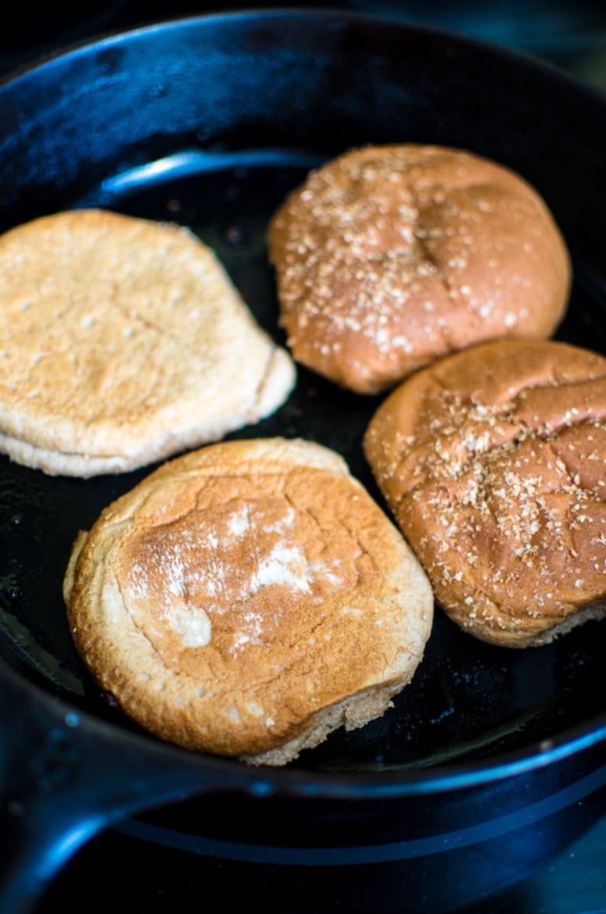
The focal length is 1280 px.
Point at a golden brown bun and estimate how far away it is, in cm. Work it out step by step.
Location: (248, 601)
Edge pixels: (64, 590), (432, 612)
Size in the image = sqrt((432 - 64)^2 + (612 - 590)^2) = 369 px
True size ≈ 10.2 cm
Depth = focal length * true size / size in the image = 1280 * 10.2 / 369 = 35.4 cm
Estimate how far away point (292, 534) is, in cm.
36.8
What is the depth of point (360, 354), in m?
0.407
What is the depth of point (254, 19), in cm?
45.4
